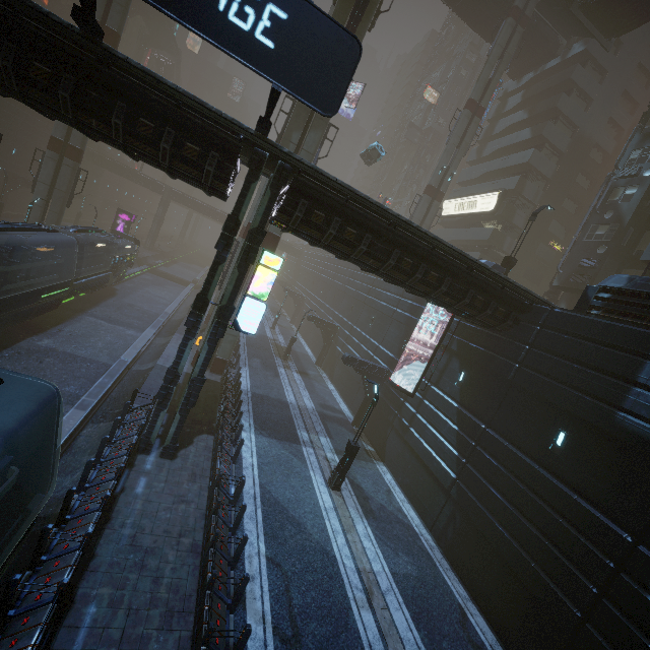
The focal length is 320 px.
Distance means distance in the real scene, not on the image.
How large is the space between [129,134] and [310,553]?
15006 mm

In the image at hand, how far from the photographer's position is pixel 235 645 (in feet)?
26.3

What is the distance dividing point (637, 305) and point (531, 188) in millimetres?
30221

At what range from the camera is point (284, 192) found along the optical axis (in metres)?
11.7

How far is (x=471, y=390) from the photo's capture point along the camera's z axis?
1655 cm

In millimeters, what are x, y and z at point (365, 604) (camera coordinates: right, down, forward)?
(1312, 9147, 10625)

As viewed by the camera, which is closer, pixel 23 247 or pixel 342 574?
pixel 342 574

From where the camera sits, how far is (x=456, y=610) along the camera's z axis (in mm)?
11984

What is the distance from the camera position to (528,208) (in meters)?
37.1

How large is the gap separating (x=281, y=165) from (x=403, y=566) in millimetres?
15906

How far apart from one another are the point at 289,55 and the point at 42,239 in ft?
68.3

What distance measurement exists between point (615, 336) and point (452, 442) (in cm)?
819

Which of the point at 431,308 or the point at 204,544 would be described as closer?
the point at 204,544

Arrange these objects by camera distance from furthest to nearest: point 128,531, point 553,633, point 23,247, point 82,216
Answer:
point 82,216 → point 23,247 → point 553,633 → point 128,531

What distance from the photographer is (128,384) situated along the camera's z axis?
18.2m

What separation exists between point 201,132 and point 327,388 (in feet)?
76.1

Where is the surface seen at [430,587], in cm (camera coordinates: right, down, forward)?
(404, 1010, 1250)

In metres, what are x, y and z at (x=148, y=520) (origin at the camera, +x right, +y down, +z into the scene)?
(-5.49, 6.10, 10.13)

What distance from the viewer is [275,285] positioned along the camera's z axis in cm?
7950

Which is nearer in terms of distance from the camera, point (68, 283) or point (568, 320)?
point (568, 320)

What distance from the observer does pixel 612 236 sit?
2389 cm

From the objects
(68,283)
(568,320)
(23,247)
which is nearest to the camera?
(568,320)

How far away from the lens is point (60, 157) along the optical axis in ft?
83.4
